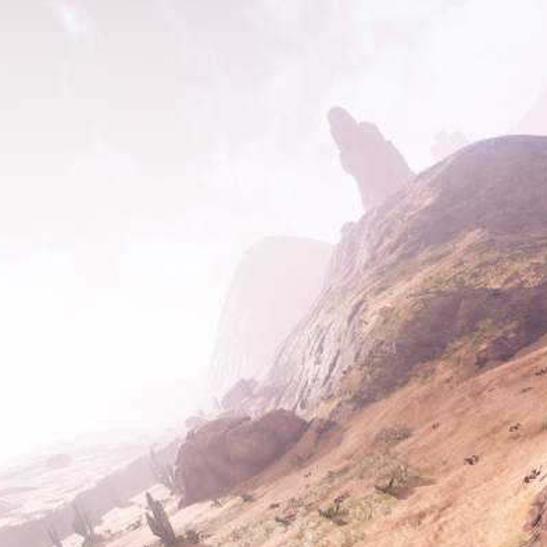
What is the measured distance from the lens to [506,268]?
115 ft

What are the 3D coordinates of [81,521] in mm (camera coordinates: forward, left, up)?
(38692, 18345, -23733)

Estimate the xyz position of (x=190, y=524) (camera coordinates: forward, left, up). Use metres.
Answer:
(24.17, 4.86, -14.83)

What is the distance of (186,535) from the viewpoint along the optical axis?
22168mm

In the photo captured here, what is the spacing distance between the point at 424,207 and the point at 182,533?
56.1 m

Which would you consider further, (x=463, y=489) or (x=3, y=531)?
(x=3, y=531)

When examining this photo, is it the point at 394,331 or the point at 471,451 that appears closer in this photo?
the point at 471,451

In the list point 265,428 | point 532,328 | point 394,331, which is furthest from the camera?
point 394,331

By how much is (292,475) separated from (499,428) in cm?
1225

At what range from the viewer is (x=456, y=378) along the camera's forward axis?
24.8 metres

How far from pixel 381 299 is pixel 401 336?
497 inches

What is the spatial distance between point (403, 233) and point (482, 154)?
19.4m

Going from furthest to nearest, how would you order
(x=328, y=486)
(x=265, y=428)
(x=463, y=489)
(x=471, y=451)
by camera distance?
(x=265, y=428), (x=328, y=486), (x=471, y=451), (x=463, y=489)

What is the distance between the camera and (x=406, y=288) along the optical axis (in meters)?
43.4

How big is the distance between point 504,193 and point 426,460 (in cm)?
4912

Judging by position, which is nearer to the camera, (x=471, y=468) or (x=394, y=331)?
(x=471, y=468)

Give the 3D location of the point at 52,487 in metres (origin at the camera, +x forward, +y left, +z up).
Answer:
(72.88, 39.50, -38.45)

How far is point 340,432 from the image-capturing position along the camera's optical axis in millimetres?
26517

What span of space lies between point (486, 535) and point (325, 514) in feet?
21.8

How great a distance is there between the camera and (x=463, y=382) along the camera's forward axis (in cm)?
2408

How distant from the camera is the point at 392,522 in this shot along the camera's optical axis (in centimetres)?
1216

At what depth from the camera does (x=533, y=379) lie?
19375mm

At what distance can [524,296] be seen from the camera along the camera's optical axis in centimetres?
2988
